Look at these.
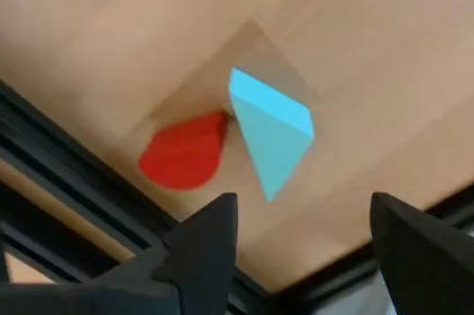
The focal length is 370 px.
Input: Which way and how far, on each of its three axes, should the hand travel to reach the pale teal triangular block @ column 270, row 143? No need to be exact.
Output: To bring the fingertips to the pale teal triangular block @ column 270, row 143, the gripper must move 1 cm left, 0 cm up and 5 cm forward.
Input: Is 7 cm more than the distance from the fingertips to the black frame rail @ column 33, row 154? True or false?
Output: False.
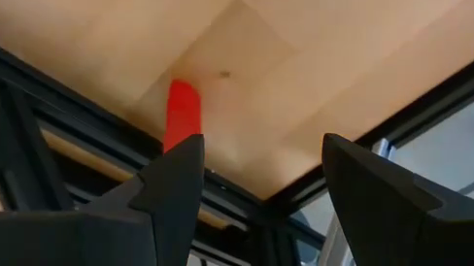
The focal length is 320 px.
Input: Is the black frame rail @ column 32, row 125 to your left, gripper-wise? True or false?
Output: True.
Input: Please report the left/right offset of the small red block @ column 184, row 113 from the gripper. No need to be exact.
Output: The side-to-side move that centers the gripper on the small red block @ column 184, row 113 is 4 cm left.
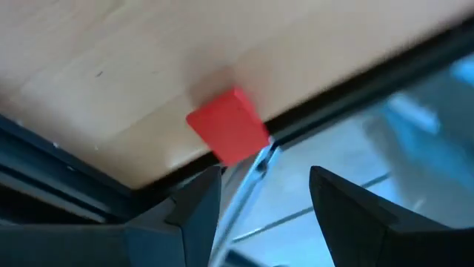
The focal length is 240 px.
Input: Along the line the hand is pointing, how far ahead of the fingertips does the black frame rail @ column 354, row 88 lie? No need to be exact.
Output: For the fingertips to be even with the black frame rail @ column 354, row 88, the arm must advance 5 cm.
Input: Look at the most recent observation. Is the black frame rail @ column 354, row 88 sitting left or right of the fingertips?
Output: Compared with the jaws, the black frame rail @ column 354, row 88 is off to the right.
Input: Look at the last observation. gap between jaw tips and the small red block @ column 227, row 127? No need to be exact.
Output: Distance from the claw tips to the small red block @ column 227, row 127 is estimated at 4 cm.
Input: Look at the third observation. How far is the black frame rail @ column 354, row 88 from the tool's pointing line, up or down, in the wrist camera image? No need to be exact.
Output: The up/down move of the end effector in its own frame that lines it up with the black frame rail @ column 354, row 88 is 3 cm up.
